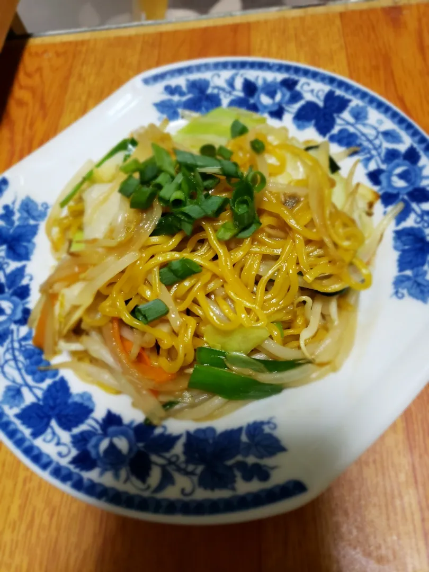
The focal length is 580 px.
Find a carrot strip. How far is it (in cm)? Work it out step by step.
Pixel: (141, 359)
Edge pixels: (112, 330), (164, 382)
Apparent span = √((164 − 112)² + (382 − 330)²) = 74 px
Real span ≈ 3.4 cm
Distance = focal length × real span ÷ apparent span = 580 × 3.4 ÷ 74 = 26.6 cm
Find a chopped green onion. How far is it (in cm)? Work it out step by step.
Pixel: (244, 361)
Edge pixels: (195, 355), (307, 362)
Apparent span = √((307 − 195)² + (362 − 355)²) = 112 px
Real span ≈ 5.0 cm
Distance = focal length × real span ÷ apparent span = 580 × 5.0 ÷ 112 = 25.9 cm
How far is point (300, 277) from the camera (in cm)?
26.5
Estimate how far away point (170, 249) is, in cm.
26.2
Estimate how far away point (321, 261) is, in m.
0.27
